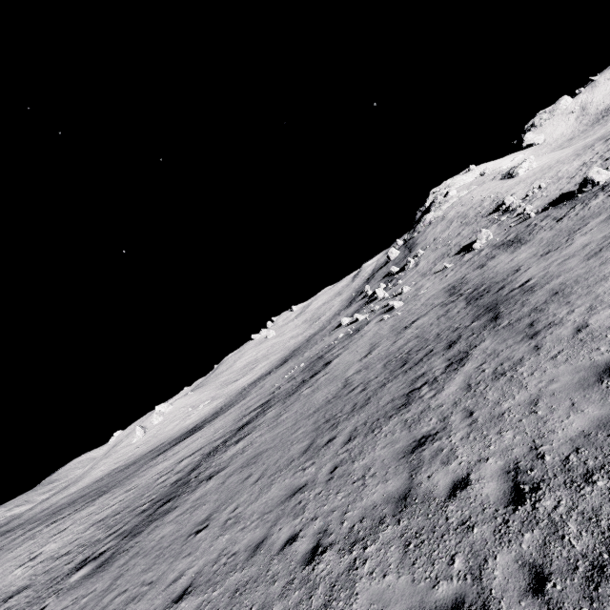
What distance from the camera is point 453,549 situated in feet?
15.3

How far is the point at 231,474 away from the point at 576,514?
13095 millimetres

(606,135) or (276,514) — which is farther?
(606,135)

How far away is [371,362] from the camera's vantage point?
1756cm

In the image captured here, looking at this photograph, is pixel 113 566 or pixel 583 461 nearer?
pixel 583 461

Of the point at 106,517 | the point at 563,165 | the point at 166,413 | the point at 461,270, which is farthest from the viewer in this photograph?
the point at 166,413

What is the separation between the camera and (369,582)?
497 centimetres

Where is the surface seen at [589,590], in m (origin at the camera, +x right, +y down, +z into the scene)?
(3.12, 3.13, 3.34)

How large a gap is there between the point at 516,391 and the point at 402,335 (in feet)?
38.5

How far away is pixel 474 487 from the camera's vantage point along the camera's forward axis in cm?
548

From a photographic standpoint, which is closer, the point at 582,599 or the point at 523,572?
the point at 582,599

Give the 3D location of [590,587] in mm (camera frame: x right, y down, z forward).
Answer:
(3142, 3111, 3357)

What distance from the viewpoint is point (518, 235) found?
88.8ft

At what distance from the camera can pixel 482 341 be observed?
11117mm

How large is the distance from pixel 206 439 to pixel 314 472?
1959cm

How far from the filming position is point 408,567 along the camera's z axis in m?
4.81

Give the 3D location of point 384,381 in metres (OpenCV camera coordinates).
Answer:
(3.48, 3.35, 13.33)

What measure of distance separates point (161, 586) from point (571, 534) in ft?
33.3

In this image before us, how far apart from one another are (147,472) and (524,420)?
101 ft

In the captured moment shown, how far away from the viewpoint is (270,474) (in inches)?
448

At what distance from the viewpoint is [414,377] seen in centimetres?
1177

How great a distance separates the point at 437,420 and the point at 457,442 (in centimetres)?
127

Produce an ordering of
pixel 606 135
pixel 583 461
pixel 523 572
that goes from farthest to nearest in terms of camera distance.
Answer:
pixel 606 135 → pixel 583 461 → pixel 523 572
